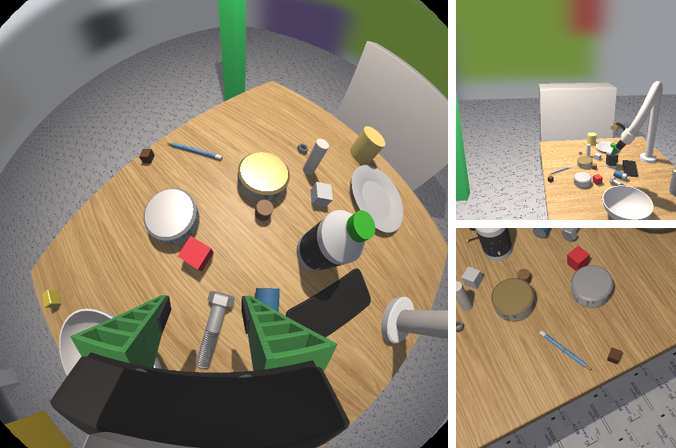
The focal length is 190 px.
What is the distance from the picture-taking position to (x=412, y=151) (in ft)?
2.147

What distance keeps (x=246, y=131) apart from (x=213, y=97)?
1.634 metres

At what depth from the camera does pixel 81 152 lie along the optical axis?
148.0cm

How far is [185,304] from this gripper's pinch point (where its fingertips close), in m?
0.167

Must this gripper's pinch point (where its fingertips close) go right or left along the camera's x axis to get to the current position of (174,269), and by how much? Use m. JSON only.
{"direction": "left", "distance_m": 0.064}

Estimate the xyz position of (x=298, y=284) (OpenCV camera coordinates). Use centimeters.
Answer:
(11.2, 9.1, 25.3)

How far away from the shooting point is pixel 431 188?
1.139 metres

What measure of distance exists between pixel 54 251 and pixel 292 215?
501mm

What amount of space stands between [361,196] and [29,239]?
2.526 meters

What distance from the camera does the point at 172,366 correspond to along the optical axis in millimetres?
219

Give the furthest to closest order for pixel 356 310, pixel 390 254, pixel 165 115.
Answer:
pixel 165 115, pixel 390 254, pixel 356 310

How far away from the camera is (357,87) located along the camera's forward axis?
70.1 centimetres

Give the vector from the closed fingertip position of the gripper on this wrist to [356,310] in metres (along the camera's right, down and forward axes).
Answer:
(0.227, 0.089, 0.114)

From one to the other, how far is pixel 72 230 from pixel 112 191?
12.8 centimetres

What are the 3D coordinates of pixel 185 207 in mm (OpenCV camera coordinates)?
(-56, -24, 265)

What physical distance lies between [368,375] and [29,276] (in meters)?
2.369

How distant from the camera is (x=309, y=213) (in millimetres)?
289

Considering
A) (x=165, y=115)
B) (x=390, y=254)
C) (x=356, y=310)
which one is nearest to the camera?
(x=356, y=310)

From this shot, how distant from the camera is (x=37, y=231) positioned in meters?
1.207

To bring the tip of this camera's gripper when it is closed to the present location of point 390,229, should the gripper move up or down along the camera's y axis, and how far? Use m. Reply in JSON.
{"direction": "up", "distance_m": 0.040}

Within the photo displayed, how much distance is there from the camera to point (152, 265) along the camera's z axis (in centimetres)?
27.4

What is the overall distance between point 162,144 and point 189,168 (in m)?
0.099

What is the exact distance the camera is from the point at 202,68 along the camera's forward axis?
6.126 feet

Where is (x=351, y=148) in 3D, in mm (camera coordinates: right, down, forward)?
(288, -171, 325)

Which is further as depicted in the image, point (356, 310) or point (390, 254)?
point (390, 254)

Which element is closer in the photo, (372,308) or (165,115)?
(372,308)
